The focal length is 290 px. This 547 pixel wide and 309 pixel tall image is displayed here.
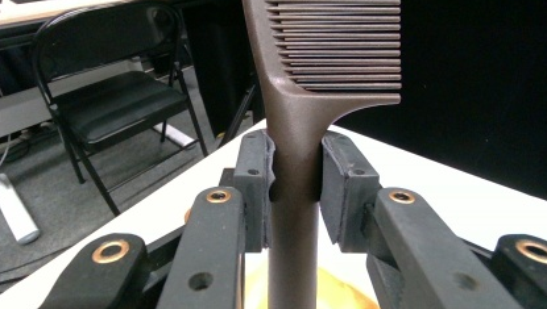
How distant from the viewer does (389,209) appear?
0.069 meters

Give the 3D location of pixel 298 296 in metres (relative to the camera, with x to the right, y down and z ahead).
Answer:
(0.010, 0.056, 0.112)

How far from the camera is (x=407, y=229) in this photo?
2.44 inches

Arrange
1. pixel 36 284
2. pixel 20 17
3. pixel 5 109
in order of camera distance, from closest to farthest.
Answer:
pixel 36 284 → pixel 20 17 → pixel 5 109

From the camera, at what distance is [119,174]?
4.595 feet

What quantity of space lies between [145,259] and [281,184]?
51mm

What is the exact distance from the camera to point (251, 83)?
52.95 inches

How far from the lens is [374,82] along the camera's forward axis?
0.098 meters

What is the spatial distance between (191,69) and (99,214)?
56.74 inches

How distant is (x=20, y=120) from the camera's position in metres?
1.263

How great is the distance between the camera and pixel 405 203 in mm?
71

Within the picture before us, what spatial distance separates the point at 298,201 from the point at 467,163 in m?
1.096

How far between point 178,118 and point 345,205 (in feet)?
6.081

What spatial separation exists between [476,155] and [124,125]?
1.191 m

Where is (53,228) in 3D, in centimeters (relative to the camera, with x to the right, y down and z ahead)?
(-90.5, 30.3, 116.9)

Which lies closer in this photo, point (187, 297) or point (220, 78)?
point (187, 297)

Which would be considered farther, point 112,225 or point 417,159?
point 417,159

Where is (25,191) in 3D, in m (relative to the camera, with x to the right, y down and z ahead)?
(-1.164, 0.173, 1.336)

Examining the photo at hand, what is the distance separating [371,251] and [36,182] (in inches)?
69.37

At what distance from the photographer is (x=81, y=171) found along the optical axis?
130.3 cm

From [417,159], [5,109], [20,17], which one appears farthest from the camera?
[5,109]

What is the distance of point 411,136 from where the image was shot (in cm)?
105.4

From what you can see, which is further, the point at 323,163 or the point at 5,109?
the point at 5,109
